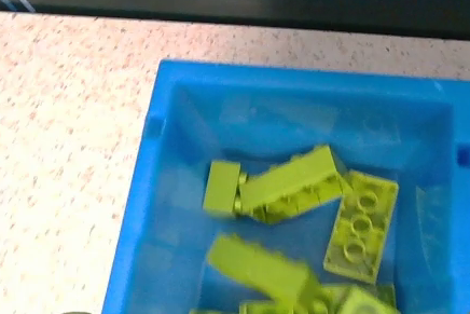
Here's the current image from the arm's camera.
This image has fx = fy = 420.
Query: The blue bin at [405, 131] won't move. To reach it, does the lime green brick at [364, 212] go up or down in the image?
Result: up
Query: Is the lime green brick at [364, 212] too wide for gripper fingers that max out at 2.2 cm? Reply YES or NO.
Result: YES
